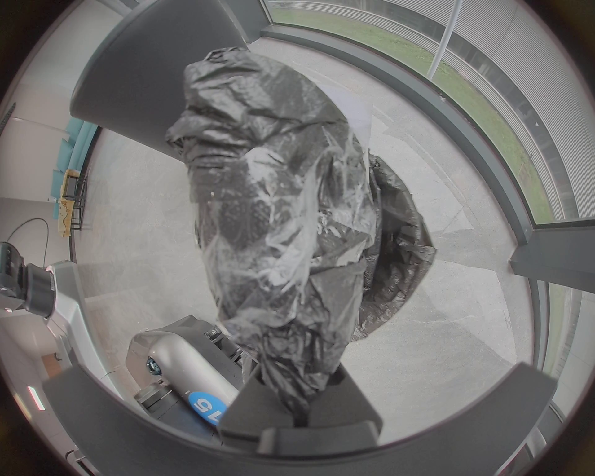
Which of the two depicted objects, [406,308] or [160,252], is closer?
[406,308]

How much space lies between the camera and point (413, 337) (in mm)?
340

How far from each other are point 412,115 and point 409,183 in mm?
225

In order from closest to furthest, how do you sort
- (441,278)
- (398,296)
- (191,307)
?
(398,296) < (441,278) < (191,307)

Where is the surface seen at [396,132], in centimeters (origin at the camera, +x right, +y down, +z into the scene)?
(27.3, -29.1, 34.9)

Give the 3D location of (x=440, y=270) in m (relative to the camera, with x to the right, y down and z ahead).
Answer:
(0.376, 0.082, 0.329)

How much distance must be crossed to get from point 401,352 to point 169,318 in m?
0.881

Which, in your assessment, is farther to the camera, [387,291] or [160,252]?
[160,252]

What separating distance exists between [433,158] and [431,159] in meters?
0.010

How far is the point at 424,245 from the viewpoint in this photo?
139 mm

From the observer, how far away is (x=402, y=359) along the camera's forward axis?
0.344 metres

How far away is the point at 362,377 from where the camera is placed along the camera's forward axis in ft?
1.205

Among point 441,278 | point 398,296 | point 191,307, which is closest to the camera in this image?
point 398,296

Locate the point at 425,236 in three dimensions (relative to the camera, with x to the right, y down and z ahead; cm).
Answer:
(13.4, -0.2, 14.0)

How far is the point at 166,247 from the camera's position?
53.5cm

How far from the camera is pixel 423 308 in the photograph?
0.338 meters

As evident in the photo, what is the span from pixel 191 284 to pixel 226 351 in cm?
26.0

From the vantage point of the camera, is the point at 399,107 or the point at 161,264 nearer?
the point at 399,107

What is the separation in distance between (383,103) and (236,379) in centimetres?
79.0

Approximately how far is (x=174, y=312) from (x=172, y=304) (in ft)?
0.117

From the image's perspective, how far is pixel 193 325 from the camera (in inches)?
14.91

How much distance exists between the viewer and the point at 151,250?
567mm

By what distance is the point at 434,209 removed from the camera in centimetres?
33.3
